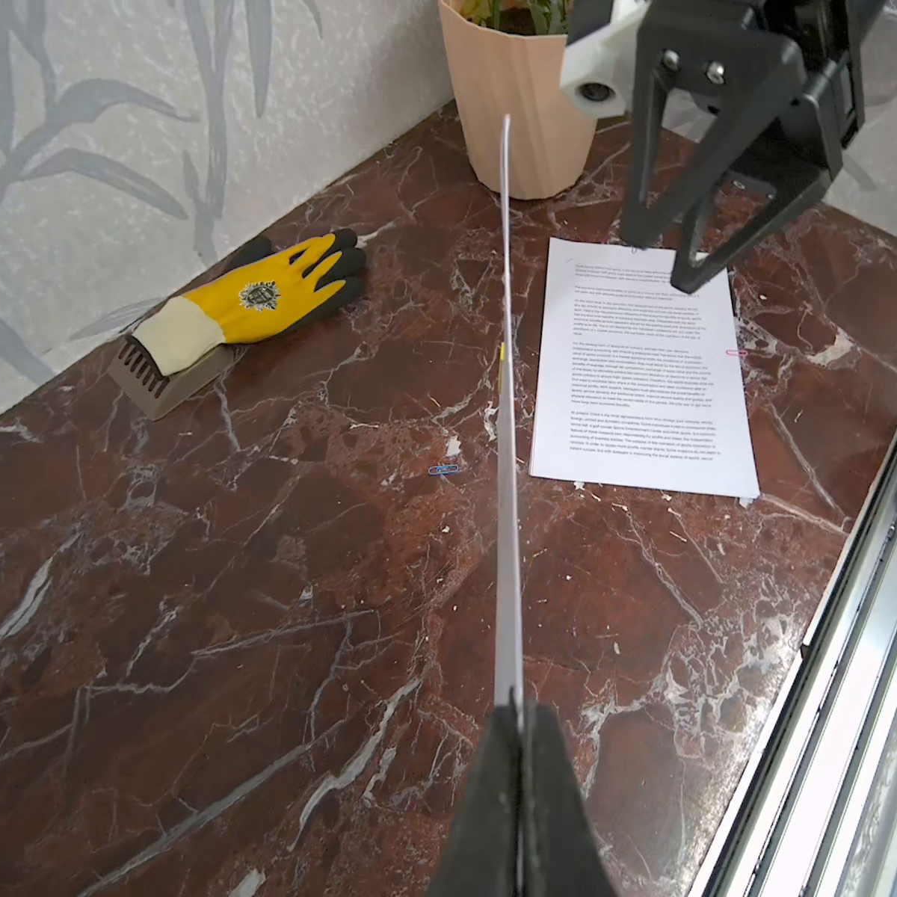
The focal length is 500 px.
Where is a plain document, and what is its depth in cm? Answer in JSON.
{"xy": [643, 372], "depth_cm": 53.0}
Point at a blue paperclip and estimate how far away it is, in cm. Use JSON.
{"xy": [445, 469], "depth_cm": 47.4}
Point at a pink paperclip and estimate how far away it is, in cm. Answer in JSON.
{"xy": [736, 352], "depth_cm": 54.5}
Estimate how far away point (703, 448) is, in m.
0.491
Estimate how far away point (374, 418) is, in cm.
49.8
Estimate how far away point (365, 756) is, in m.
0.368
